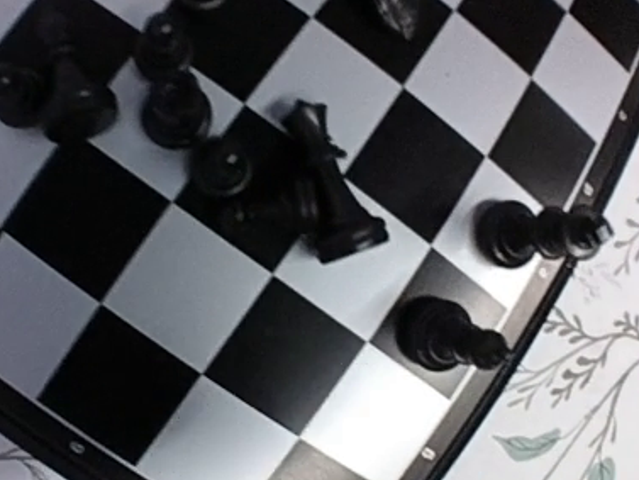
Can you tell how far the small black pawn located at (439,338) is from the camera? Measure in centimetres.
14.2 centimetres.
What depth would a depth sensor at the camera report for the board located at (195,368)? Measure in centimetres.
14.6 centimetres.
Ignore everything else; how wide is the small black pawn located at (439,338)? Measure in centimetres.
1.7 centimetres.
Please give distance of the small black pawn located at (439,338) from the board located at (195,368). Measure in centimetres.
6.3 centimetres.
